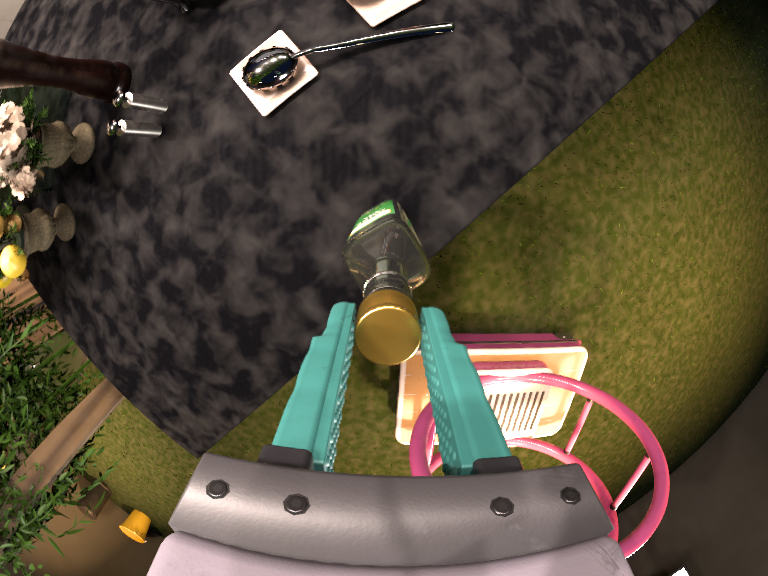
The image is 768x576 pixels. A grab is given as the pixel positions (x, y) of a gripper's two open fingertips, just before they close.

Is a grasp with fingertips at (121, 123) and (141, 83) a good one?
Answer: No

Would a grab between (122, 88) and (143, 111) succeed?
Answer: Yes

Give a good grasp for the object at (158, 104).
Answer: [[127, 116], [136, 85]]

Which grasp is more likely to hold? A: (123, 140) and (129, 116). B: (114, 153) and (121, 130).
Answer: A

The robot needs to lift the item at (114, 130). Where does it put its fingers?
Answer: [[123, 143], [128, 113]]

